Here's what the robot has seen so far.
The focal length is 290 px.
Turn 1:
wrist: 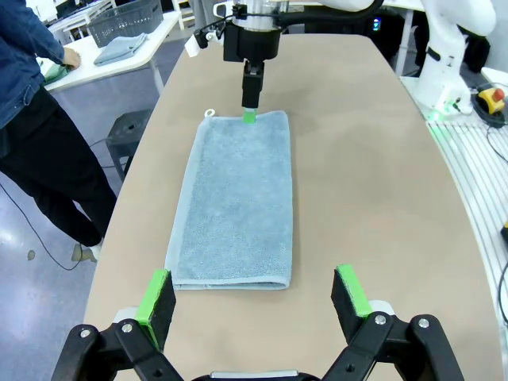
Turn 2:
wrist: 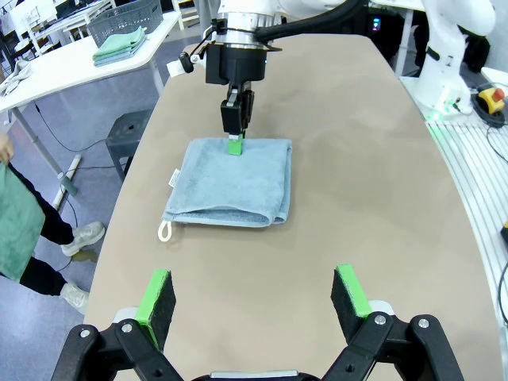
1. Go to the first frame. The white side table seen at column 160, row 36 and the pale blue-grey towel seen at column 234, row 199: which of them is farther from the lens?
The white side table
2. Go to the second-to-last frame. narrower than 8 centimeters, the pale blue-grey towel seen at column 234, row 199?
No
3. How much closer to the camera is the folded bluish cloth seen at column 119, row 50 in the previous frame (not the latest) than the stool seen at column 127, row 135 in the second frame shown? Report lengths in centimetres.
50 centimeters
